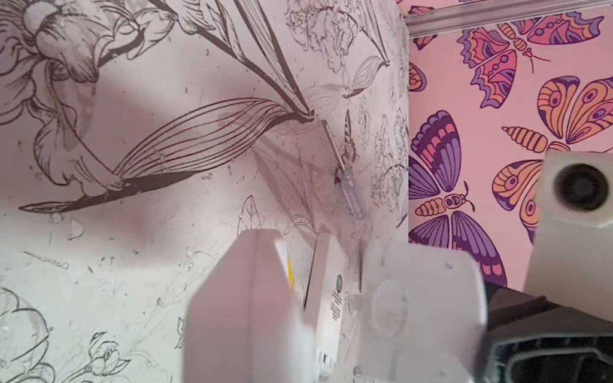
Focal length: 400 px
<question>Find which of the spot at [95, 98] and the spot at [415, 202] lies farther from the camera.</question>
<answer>the spot at [415, 202]</answer>
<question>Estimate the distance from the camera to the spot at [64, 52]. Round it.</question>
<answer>approx. 14 centimetres</answer>
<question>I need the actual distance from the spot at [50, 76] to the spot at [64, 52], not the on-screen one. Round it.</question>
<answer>approx. 1 centimetre</answer>
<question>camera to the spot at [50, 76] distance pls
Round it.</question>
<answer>approx. 14 centimetres</answer>
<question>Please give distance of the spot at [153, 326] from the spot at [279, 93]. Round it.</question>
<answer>approx. 18 centimetres</answer>
